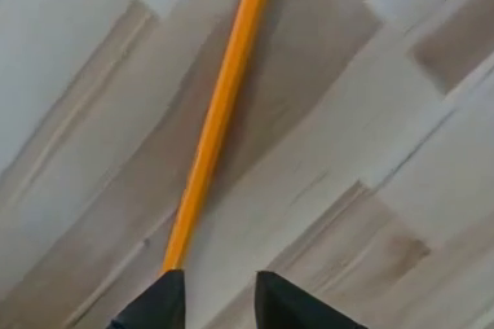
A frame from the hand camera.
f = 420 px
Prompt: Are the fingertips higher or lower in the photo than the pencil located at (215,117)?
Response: Lower

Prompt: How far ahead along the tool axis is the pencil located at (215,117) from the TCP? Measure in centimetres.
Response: 5.3 centimetres

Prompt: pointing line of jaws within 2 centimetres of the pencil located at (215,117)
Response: No

